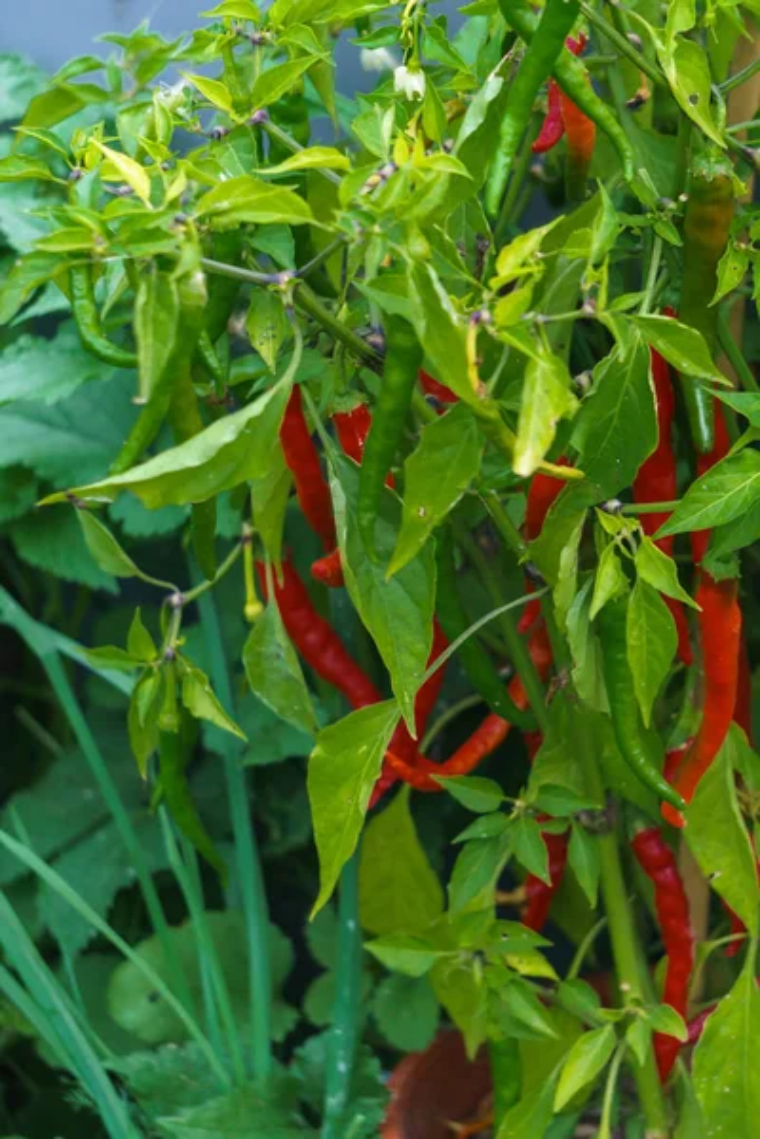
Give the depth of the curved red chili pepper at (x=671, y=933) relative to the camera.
0.772 m.
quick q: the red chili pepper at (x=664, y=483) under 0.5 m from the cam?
No.
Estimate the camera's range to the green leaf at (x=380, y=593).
0.617 m.
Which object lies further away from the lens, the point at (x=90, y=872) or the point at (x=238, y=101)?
The point at (x=90, y=872).
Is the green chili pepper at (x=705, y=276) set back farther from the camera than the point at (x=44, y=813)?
No.
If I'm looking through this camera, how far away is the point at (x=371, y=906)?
0.849 m.
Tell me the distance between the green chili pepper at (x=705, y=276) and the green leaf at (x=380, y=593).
0.155 m.
